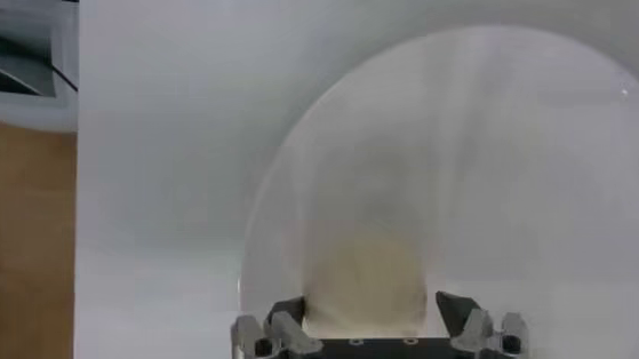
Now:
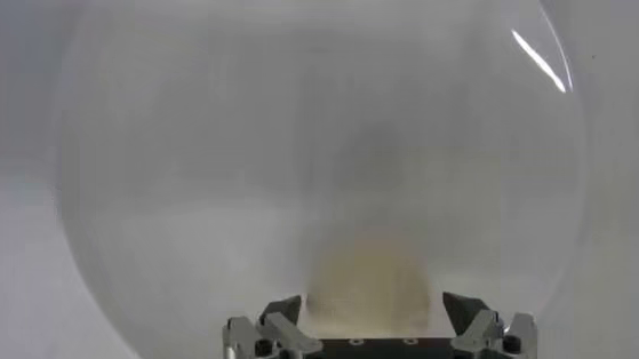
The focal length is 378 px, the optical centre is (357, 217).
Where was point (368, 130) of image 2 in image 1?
[502, 242]
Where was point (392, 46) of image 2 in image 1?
[531, 166]
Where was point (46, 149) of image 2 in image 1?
[224, 249]
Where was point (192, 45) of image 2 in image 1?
[357, 166]
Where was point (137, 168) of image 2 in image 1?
[300, 272]
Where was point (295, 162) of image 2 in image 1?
[433, 269]
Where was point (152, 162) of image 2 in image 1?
[313, 267]
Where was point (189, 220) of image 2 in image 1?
hidden
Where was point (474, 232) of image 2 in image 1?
[593, 340]
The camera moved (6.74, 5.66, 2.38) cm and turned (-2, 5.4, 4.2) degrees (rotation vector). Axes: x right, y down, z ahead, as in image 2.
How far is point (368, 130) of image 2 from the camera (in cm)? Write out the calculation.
In image 1: (502, 242)
Lens distortion: small
Corrected for the turn = (502, 242) rotated by (2, -5.4, -4.2) degrees = (463, 219)
Disparity in x = 463 - 368 = 95 px
Pixels from centre = 463 - 357 = 106 px
Depth = (focal length × move right - pixels from centre × move ahead) / disparity = (378 × 6.74 - 106 × 2.38) / 95 = (2547.72 - 252.28) / 95 = 2295.44 / 95 = 24.2 cm
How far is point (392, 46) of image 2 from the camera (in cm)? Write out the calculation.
In image 1: (531, 166)
Lens distortion: small
Corrected for the turn = (531, 166) rotated by (2, -5.4, -4.2) degrees = (486, 144)
Disparity in y = 144 - 46 = 98 px
Pixels from centre = 144 - 217 = -73 px
Depth = (focal length × move down - pixels from centre × move ahead) / disparity = (378 × 5.66 - (-73) × 2.38) / 98 = (2139.48 - (-173.74)) / 98 = 2313.22 / 98 = 23.6 cm
